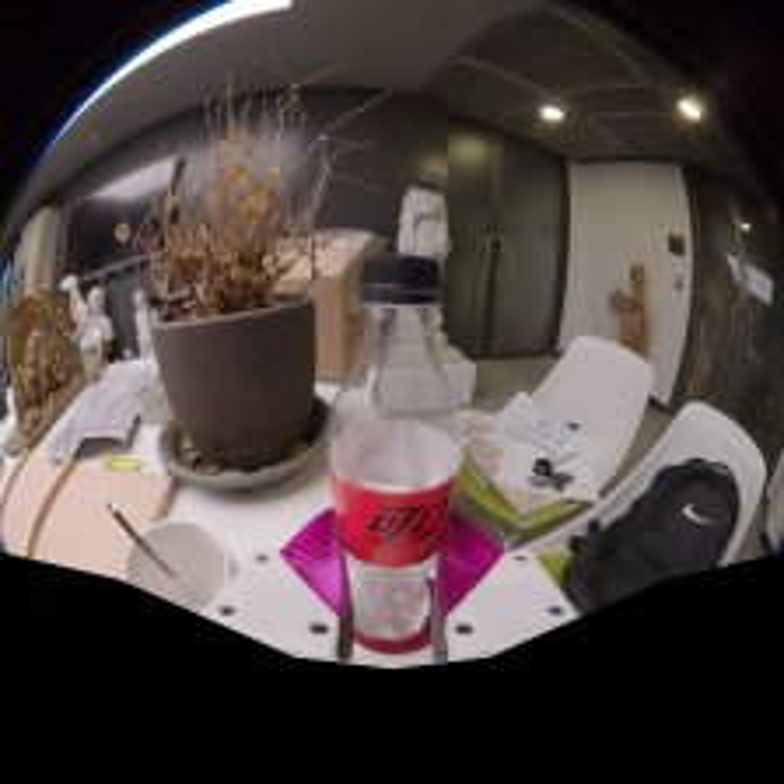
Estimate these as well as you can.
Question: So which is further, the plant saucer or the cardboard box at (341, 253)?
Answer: The cardboard box.

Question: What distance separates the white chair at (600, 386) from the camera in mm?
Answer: 833 millimeters.

